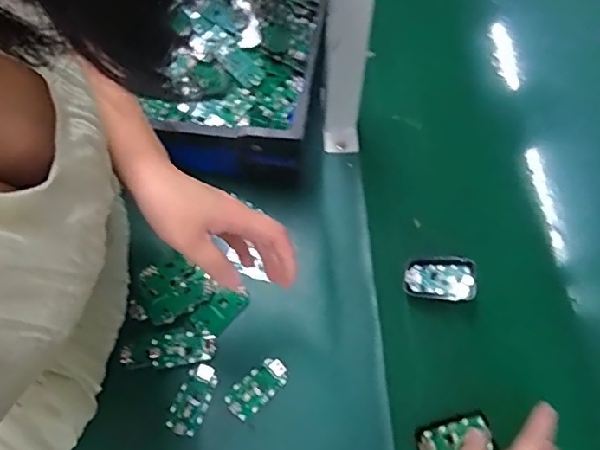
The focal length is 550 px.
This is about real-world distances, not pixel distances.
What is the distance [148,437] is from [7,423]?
132 millimetres

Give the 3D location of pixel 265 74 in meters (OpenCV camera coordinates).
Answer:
(-0.043, -0.187, 0.677)

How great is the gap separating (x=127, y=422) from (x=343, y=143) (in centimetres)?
39.0

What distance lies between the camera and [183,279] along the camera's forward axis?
1.904ft

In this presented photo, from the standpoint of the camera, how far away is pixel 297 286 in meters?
0.586

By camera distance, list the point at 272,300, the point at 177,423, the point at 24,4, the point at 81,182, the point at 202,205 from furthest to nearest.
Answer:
the point at 272,300 > the point at 177,423 > the point at 202,205 > the point at 81,182 > the point at 24,4

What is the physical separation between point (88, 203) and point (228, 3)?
0.485 m

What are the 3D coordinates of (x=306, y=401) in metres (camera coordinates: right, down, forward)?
(0.006, 0.172, 0.531)

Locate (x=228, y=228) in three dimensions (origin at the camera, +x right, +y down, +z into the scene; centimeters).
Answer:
(-5.3, 0.2, 40.3)

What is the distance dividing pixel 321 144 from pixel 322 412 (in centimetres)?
30.7

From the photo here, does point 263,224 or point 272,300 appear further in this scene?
point 272,300

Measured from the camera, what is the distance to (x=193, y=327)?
55.7 centimetres

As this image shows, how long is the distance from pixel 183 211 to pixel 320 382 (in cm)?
24.8

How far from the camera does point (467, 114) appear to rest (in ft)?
2.868

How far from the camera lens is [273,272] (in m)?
0.472

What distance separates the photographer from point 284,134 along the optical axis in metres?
0.559

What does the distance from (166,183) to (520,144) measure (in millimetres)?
652

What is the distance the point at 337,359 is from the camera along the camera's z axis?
1.815ft

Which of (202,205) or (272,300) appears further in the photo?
(272,300)

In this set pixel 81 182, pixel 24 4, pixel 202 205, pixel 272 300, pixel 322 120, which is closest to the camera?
pixel 24 4

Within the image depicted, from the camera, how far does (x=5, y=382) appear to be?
9.94 inches

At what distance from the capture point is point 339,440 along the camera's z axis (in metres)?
0.516

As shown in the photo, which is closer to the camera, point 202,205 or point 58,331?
point 58,331
